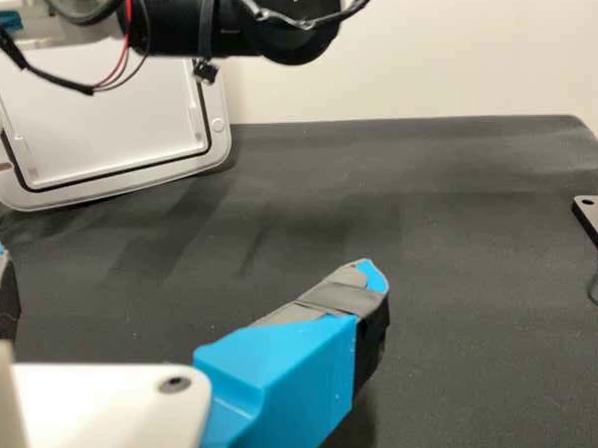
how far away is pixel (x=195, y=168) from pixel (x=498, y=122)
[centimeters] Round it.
about 42 centimetres
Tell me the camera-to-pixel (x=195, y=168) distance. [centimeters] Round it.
about 54 centimetres
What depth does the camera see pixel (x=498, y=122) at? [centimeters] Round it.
about 64 centimetres
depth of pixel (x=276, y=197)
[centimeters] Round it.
about 48 centimetres
